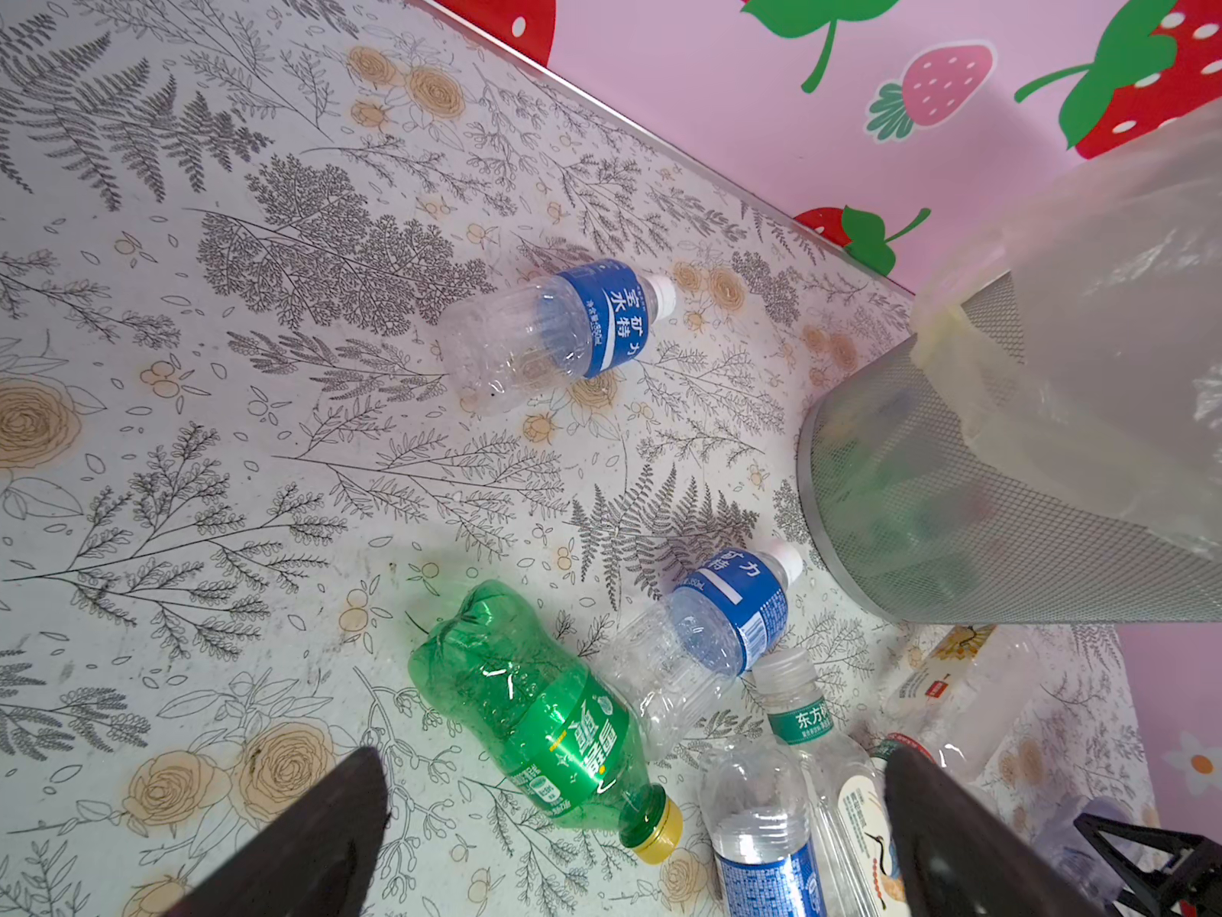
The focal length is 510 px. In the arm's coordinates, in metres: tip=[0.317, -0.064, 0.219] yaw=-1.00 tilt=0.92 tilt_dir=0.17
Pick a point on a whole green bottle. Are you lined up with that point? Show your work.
Whole green bottle: at (496, 676)
Spot straight below the gripper: (465, 725)
Error right in the picture ≈ 0.008 m
Error up in the picture ≈ 0.020 m
Picture right, in the arm's axes = (cos(yaw), sin(yaw)) = (cos(-1.00), sin(-1.00)) = (0.540, -0.841)
Picture up, in the arm's axes = (-sin(yaw), cos(yaw)) = (0.841, 0.540)
Move = error right × picture right + error up × picture up = 0.008 × (0.540, -0.841) + 0.020 × (0.841, 0.540) = (0.021, 0.004) m
New position = tip + move = (0.317, -0.064) + (0.021, 0.004) = (0.338, -0.060) m
Distance to move = √(0.021² + 0.004²) = 0.021 m
Lined up (within 0.02 m)? 0.021 ≥ 0.02, so no
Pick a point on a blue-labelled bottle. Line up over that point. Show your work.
Blue-labelled bottle: at (536, 335)
Spot straight below the gripper: (465, 725)
Error right in the picture ≈ 0.011 m
Error up in the picture ≈ 0.182 m
Picture right, in the arm's axes = (cos(yaw), sin(yaw)) = (cos(-1.00), sin(-1.00)) = (0.540, -0.841)
Picture up, in the arm's axes = (-sin(yaw), cos(yaw)) = (0.841, 0.540)
Move = error right × picture right + error up × picture up = 0.011 × (0.540, -0.841) + 0.182 × (0.841, 0.540) = (0.159, 0.089) m
New position = tip + move = (0.317, -0.064) + (0.159, 0.089) = (0.476, 0.025) m
Distance to move = √(0.159² + 0.089²) = 0.182 m
Lined up before moving (within 0.02 m)? 0.182 ≥ 0.02, so no
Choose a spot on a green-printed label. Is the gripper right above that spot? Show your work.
Green-printed label: at (801, 724)
Spot straight below the gripper: (465, 725)
Error right in the picture ≈ 0.210 m
Error up in the picture ≈ -0.006 m
Picture right, in the arm's axes = (cos(yaw), sin(yaw)) = (cos(-1.00), sin(-1.00)) = (0.540, -0.841)
Picture up, in the arm's axes = (-sin(yaw), cos(yaw)) = (0.841, 0.540)
Move = error right × picture right + error up × picture up = 0.210 × (0.540, -0.841) + (-0.006) × (0.841, 0.540) = (0.108, -0.180) m
New position = tip + move = (0.317, -0.064) + (0.108, -0.180) = (0.425, -0.244) m
Distance to move = √(0.108² + (-0.180)²) = 0.210 m
Lined up (within 0.02 m)? 0.210 ≥ 0.02, so no
